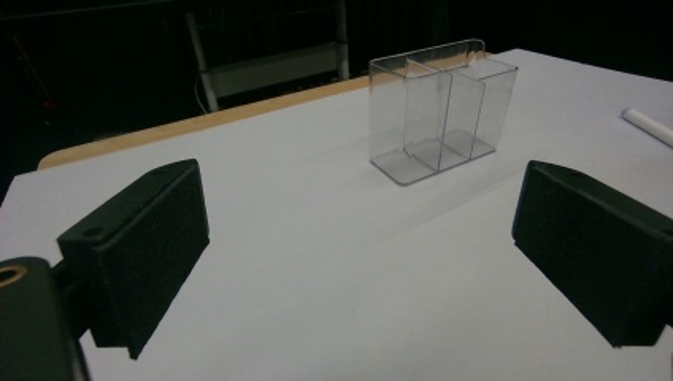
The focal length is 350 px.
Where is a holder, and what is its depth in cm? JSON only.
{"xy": [440, 88], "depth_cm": 28.0}
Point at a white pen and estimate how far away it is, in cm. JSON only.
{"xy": [638, 119], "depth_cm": 37.9}
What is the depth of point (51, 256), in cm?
27.4
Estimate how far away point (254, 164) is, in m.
0.372
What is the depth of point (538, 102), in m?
0.460
